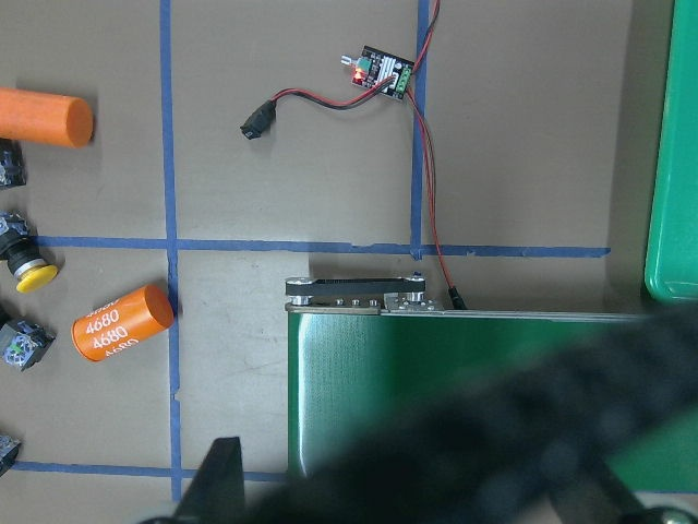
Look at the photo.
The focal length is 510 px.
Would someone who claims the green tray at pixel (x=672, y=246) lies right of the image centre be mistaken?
no

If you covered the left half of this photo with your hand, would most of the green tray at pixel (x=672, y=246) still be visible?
yes

